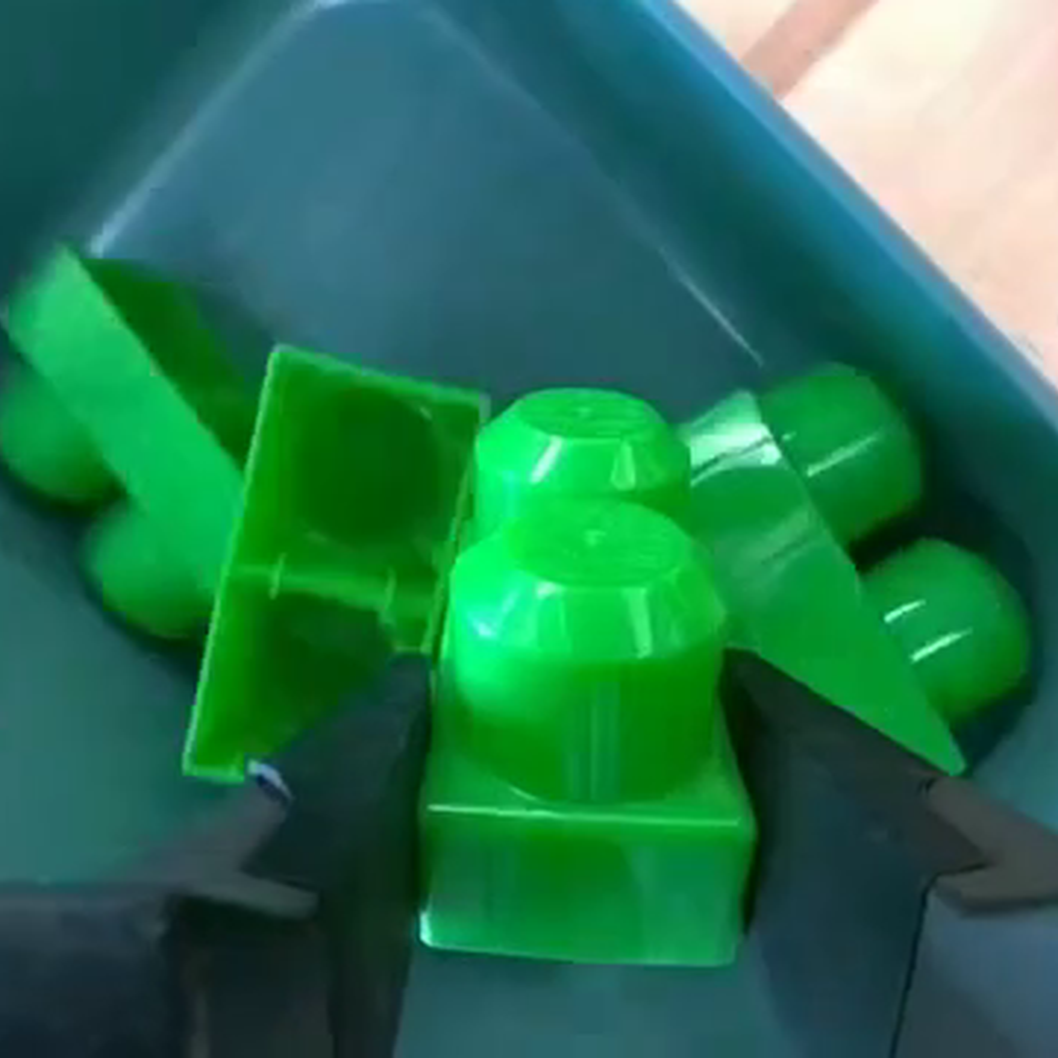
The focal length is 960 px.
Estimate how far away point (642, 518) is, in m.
0.093
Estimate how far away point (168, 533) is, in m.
0.158
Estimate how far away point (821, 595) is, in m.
0.125
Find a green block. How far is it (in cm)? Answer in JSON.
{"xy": [583, 739], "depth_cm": 8.3}
